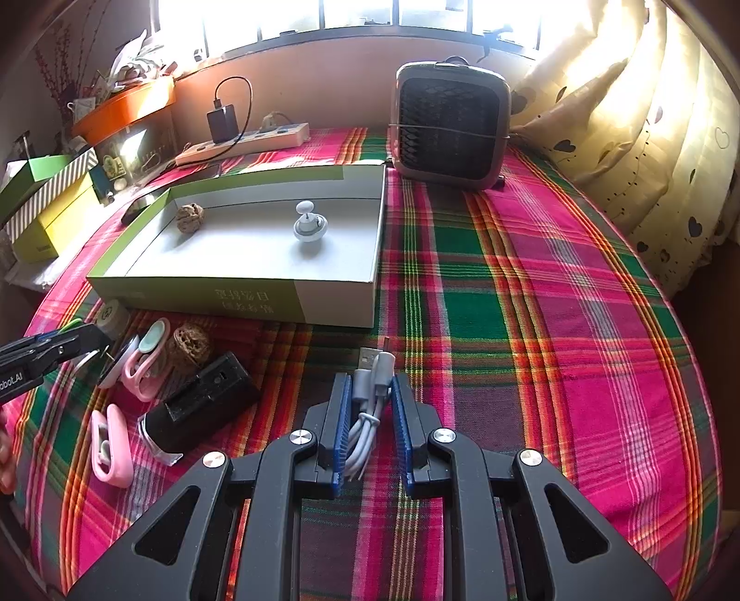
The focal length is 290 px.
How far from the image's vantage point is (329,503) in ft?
0.324

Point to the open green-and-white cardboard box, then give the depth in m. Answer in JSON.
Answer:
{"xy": [231, 301], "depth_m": 0.148}

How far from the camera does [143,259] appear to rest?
0.210 m

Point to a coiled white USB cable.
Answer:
(370, 402)

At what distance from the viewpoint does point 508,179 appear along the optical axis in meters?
0.303

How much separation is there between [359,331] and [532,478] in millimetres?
115

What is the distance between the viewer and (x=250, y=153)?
1.280 feet

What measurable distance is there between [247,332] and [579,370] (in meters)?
0.199

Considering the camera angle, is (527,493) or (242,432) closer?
(527,493)

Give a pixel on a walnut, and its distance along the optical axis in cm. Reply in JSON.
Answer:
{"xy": [189, 218], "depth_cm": 21.4}

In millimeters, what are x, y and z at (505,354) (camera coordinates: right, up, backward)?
(76, -24, -143)

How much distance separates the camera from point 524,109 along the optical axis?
34.5 cm

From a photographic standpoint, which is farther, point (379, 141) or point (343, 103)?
point (343, 103)

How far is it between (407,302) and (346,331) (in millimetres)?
41

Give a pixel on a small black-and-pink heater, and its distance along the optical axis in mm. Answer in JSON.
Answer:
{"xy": [451, 124], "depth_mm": 215}

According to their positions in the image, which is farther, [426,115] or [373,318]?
[426,115]

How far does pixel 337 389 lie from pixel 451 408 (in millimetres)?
57

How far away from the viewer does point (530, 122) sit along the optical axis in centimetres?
34.7

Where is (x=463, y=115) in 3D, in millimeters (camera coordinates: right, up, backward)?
(87, 177, -204)

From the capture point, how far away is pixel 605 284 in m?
0.178

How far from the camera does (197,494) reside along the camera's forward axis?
0.053 metres
